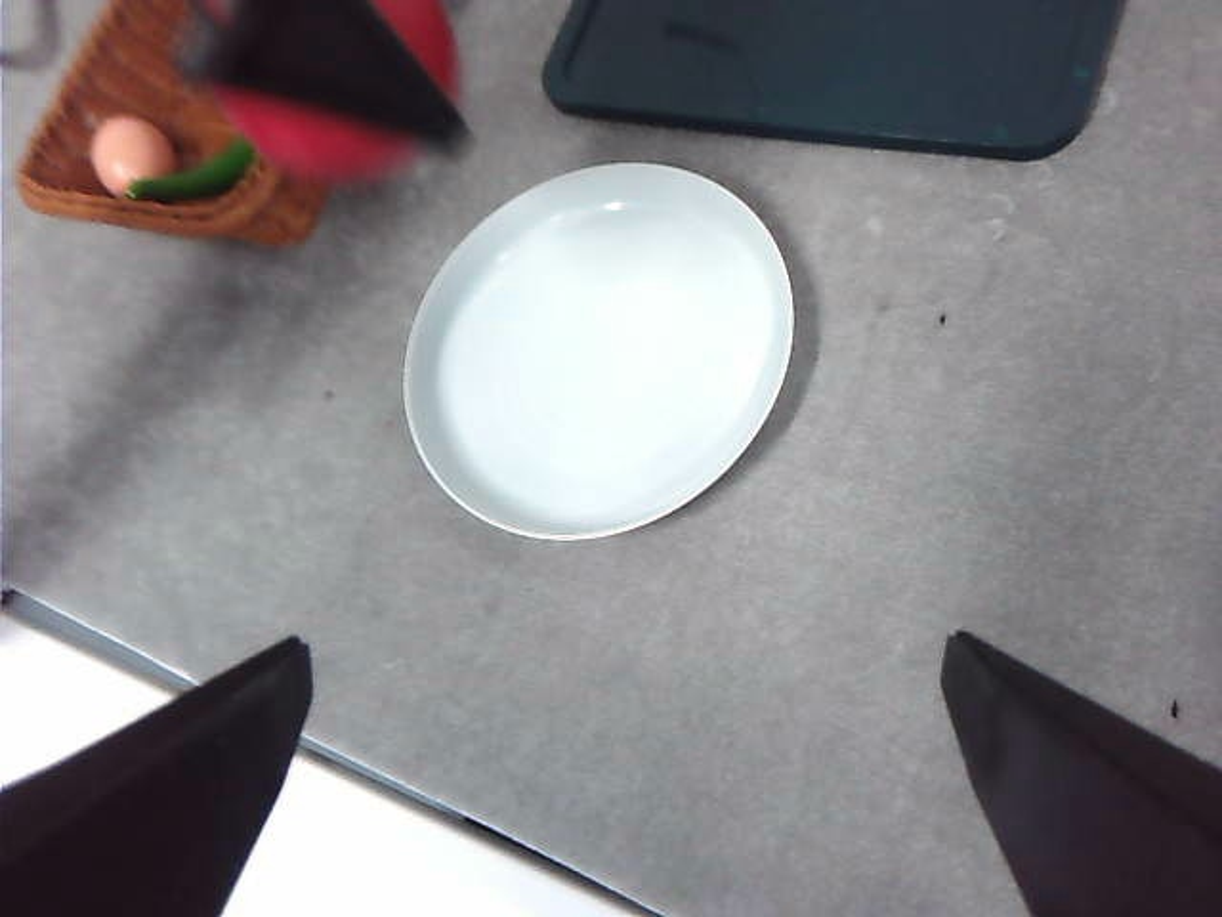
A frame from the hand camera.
[INFO] the plate real width: 18.6 centimeters
[INFO] green vegetable position in the image: x=193, y=176
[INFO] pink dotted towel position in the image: Not visible
